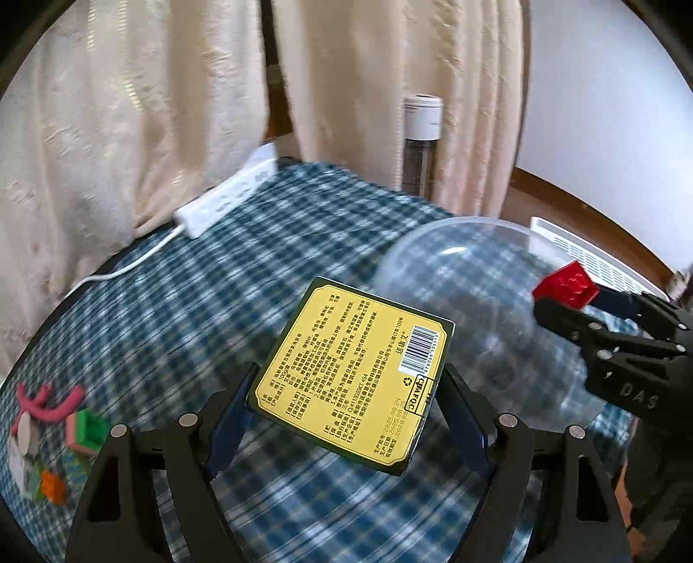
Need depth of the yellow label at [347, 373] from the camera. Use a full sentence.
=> Looking through the camera, the yellow label at [347, 373] is about 9.4 cm away.
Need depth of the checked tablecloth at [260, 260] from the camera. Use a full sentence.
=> Looking through the camera, the checked tablecloth at [260, 260] is about 28.1 cm away.
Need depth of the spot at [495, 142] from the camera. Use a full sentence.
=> Looking through the camera, the spot at [495, 142] is about 96.8 cm away.
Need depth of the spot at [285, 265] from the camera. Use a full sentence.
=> Looking through the camera, the spot at [285, 265] is about 27.1 cm away.
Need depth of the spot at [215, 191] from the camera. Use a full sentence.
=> Looking through the camera, the spot at [215, 191] is about 32.9 cm away.
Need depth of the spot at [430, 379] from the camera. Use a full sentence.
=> Looking through the camera, the spot at [430, 379] is about 9.1 cm away.
